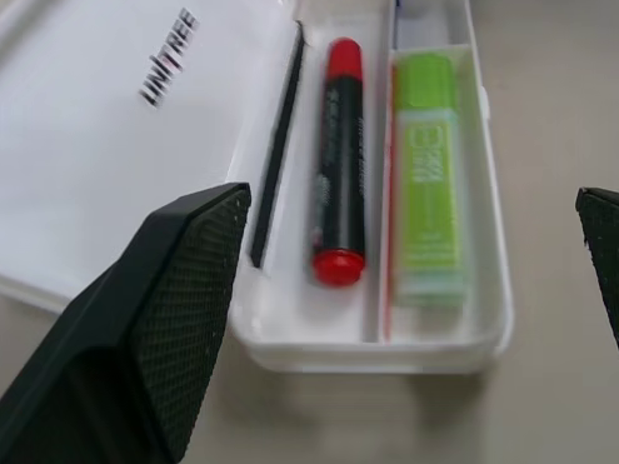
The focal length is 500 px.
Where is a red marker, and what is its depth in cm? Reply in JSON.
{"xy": [337, 175], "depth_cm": 18.2}
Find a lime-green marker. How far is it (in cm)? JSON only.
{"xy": [428, 178], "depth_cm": 17.7}
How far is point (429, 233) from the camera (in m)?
0.16
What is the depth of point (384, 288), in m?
0.16
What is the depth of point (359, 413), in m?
0.15
